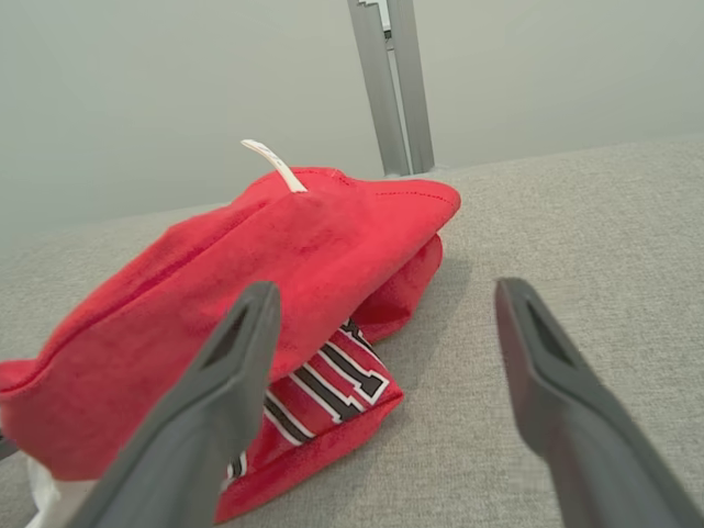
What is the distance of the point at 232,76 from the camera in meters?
0.721

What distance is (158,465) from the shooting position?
0.069 metres

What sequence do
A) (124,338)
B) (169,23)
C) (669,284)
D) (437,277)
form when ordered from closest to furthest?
(124,338), (669,284), (437,277), (169,23)

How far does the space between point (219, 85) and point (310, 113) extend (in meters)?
0.127

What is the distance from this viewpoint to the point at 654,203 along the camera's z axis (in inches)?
13.23

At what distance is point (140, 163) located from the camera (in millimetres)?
807

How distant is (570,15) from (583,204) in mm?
401

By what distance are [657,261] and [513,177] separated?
15.3 centimetres

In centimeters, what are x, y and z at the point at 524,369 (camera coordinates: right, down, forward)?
(2.8, 1.7, 8.8)

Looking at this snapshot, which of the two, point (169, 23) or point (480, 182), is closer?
point (480, 182)

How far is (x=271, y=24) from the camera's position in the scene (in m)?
0.681

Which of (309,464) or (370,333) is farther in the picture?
(370,333)

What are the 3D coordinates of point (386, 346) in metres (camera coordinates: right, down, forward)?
(0.018, 0.042, 0.276)

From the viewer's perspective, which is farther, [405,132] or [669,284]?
[405,132]

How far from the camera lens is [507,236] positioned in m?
0.336

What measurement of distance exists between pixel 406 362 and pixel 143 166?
0.668 meters

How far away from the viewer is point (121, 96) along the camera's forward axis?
29.70 inches

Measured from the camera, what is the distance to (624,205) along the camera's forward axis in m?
0.340

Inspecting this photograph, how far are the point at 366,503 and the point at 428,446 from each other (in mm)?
34

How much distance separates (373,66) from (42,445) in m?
0.619

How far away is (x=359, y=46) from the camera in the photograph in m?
0.686

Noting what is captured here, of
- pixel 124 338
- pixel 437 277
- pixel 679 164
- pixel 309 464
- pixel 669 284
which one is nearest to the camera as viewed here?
pixel 124 338

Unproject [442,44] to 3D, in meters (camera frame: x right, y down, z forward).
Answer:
(0.115, -0.277, 0.673)
